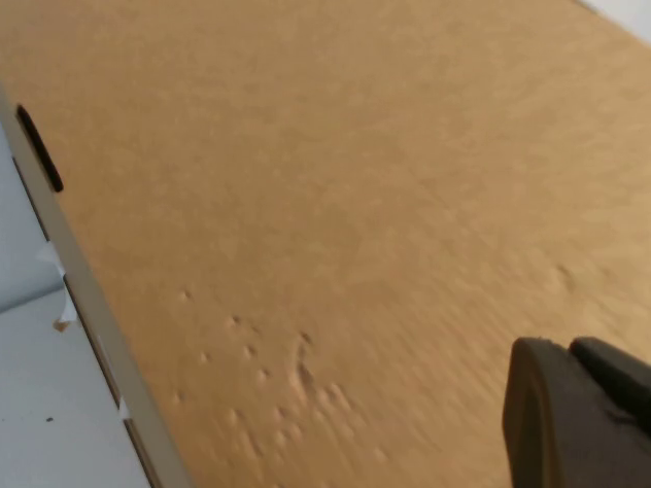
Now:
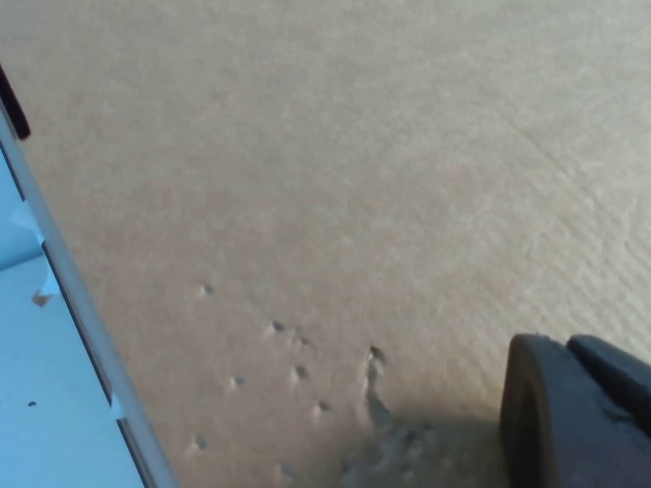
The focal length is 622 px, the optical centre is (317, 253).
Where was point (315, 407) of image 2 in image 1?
[261, 373]
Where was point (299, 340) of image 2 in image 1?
[251, 328]
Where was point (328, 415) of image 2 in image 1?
[268, 377]
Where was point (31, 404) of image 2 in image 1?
[49, 420]
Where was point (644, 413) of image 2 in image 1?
on the gripper
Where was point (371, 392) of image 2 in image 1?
[300, 363]
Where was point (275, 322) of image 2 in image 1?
[234, 317]
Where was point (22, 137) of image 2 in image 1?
[57, 191]
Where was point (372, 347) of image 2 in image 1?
[303, 333]
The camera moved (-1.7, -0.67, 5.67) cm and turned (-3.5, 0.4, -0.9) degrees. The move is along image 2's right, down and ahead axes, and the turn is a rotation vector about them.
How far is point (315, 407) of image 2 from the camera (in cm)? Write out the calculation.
Same point in image 1: (261, 373)
Lens distortion: small
Corrected for the turn = (261, 373) rotated by (3.5, -0.4, 0.9) degrees = (256, 333)
Shift in y = 333 - 407 = -74 px
Pixels from centre = 333 - 253 = 80 px
Depth = (focal length * move down - pixels from centre * move ahead) / shift = (622 * (-0.67) - 80 * 5.67) / (-74) = (-416.74 - 453.6) / (-74) = -870.34 / (-74) = 11.8 cm
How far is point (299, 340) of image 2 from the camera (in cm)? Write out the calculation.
Same point in image 1: (251, 328)
Lens distortion: small
Corrected for the turn = (251, 328) rotated by (3.5, -0.4, 0.9) degrees = (246, 289)
Shift in x = 246 - 299 = -53 px
Pixels from centre = 246 - 317 = -71 px
Depth = (focal length * move right - pixels from centre * move ahead) / shift = (622 * (-1.7) - (-71) * 5.67) / (-53) = (-1057.4 - (-402.57)) / (-53) = -654.83 / (-53) = 12.4 cm
